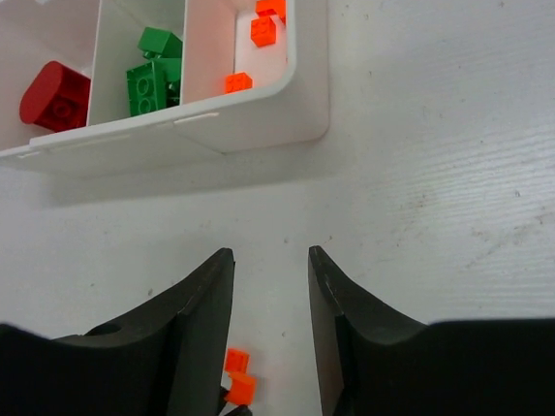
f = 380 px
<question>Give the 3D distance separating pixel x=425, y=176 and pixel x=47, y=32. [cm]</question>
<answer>About 35.2 cm.</answer>
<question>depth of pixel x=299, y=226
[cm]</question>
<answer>About 26.7 cm.</answer>
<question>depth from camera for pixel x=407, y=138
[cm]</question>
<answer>About 24.4 cm.</answer>
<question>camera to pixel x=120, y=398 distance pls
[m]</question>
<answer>About 0.056 m.</answer>
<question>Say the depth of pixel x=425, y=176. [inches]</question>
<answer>About 9.3 in.</answer>
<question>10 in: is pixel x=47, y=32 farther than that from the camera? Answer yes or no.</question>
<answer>Yes.</answer>
